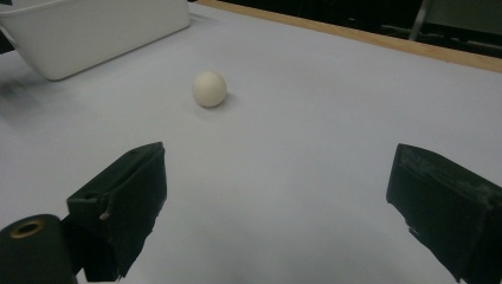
How far apart, point to point, are the small white ball at [210, 85] and the white bin at [66, 34] (inches)? Answer in a sentence.
I'd say 8.9 in.
